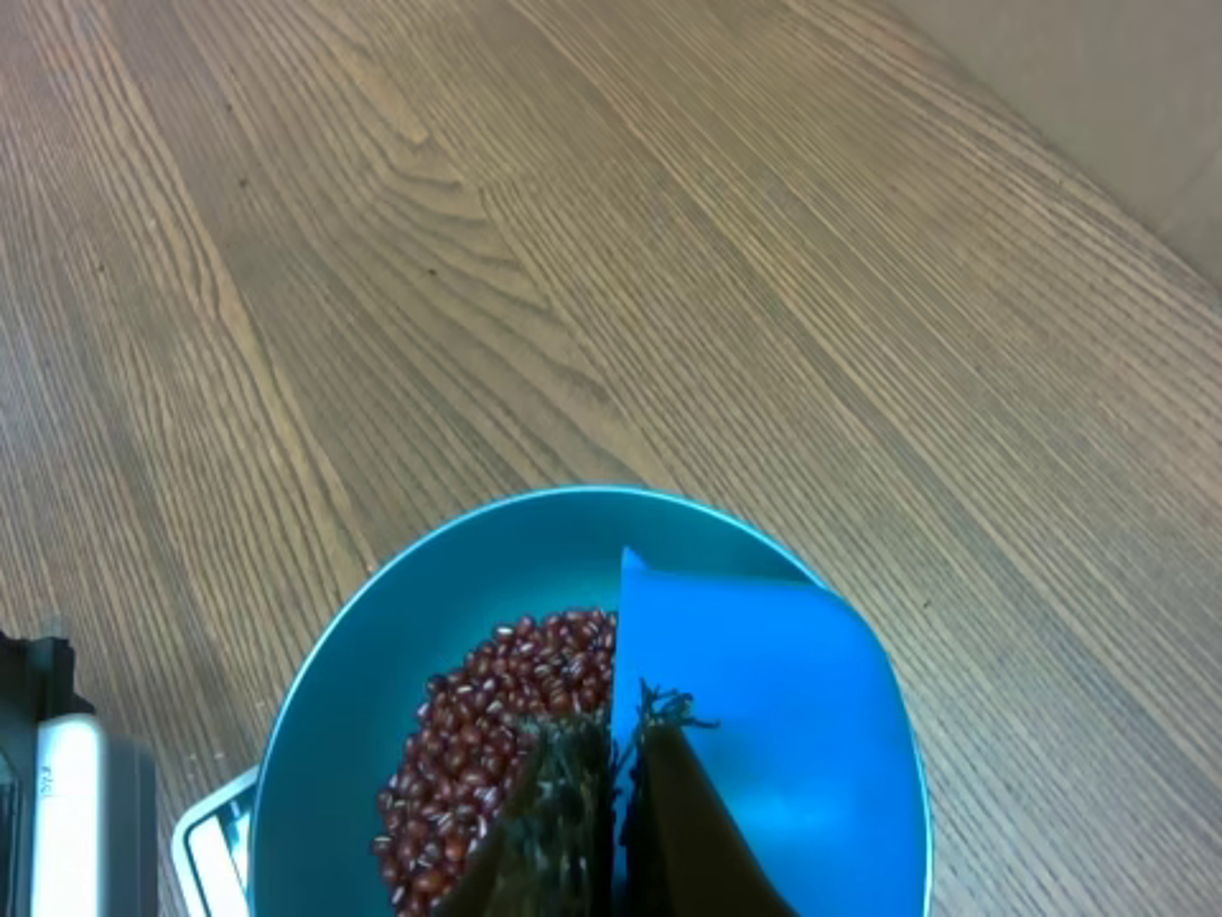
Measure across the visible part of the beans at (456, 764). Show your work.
Real size ≈ 9.7 cm
Edge pixels: (378, 859), (586, 608)
Size in pixels = √((586 − 378)² + (859 − 608)²) = 326 px
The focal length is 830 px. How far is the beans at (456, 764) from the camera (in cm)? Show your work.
Distance from the camera = focal length × real size / size in pixels = 830 × 9.7 / 326 = 24.7 cm
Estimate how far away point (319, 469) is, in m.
0.36
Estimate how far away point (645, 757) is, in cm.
8.0
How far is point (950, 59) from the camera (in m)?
0.43
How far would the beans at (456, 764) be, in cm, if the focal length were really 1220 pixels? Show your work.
Distance from the camera = focal length × real size / size in pixels = 1220 × 9.7 / 326 = 36.3 cm
